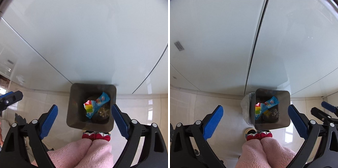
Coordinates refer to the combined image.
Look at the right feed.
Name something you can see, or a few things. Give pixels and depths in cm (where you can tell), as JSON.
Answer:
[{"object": "dark square trash bin", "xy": [283, 120], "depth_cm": 39.3}, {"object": "clear bin liner", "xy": [245, 109]}, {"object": "blue rainbow snack wrapper", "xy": [265, 106], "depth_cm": 48.4}]

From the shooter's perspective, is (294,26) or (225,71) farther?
(225,71)

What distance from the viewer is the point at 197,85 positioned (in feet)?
1.450

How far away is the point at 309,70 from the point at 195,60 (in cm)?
41.4

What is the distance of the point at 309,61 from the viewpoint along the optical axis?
0.661ft

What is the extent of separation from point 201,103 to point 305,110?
3.510 feet

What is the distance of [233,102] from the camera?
25.26 inches

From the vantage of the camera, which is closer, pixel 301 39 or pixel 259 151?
pixel 301 39

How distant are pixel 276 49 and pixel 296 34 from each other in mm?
65

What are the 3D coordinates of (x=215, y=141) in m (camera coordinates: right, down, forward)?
(-0.337, 0.493, 0.485)

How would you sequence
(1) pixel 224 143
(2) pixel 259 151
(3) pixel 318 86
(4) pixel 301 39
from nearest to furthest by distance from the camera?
(4) pixel 301 39 < (2) pixel 259 151 < (3) pixel 318 86 < (1) pixel 224 143

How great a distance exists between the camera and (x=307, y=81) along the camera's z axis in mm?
340

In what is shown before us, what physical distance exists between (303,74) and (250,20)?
0.920 feet

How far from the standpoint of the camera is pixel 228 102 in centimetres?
63.6

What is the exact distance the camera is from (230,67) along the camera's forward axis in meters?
0.253

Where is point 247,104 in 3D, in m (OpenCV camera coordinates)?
(-0.041, 0.122, 0.453)

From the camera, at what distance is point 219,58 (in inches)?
8.31

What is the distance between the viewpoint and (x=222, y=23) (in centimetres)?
11.0
